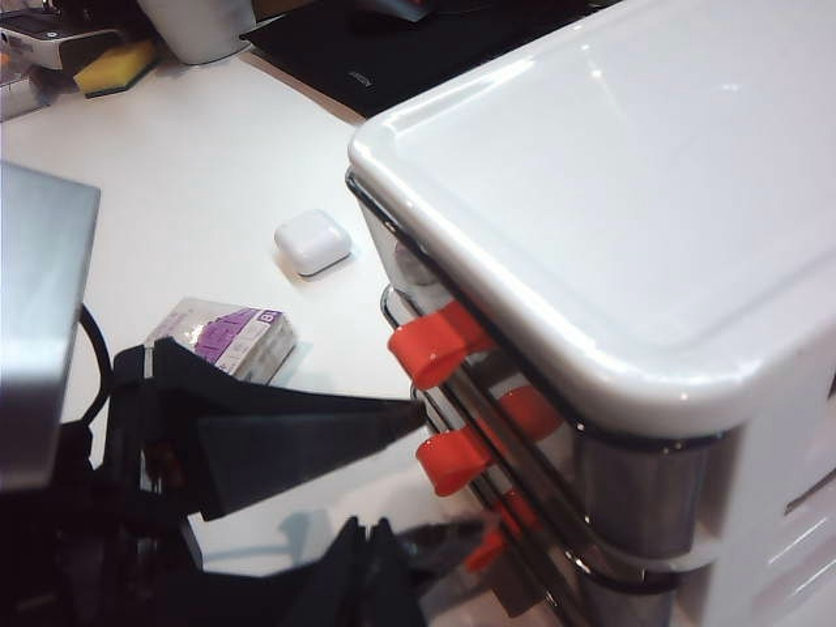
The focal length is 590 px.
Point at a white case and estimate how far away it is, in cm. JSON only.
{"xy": [314, 242], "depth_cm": 39.0}
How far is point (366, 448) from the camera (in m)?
0.19
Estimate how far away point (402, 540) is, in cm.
14.5
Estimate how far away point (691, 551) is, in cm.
11.7
